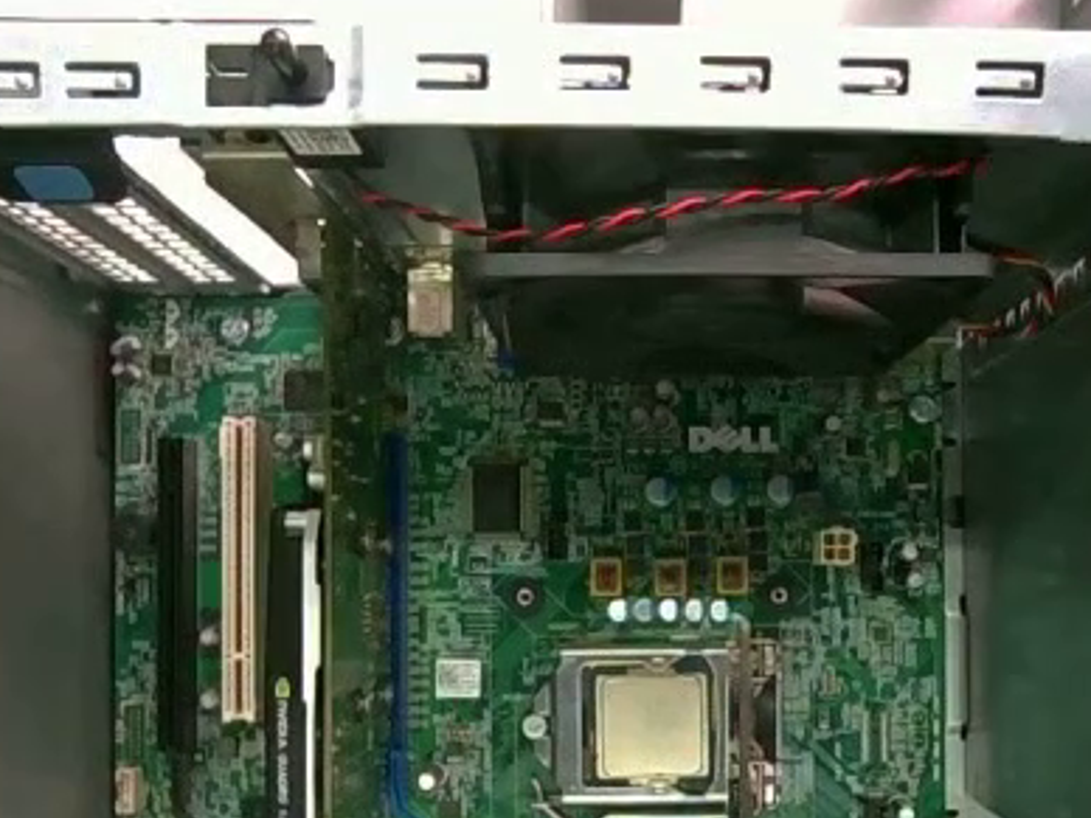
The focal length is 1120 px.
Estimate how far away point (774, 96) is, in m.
0.175
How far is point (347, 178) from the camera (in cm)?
20.1
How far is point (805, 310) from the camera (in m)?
0.227
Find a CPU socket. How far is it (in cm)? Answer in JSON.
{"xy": [636, 709], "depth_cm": 32.6}
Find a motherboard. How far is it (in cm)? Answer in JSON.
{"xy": [473, 619], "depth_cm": 33.0}
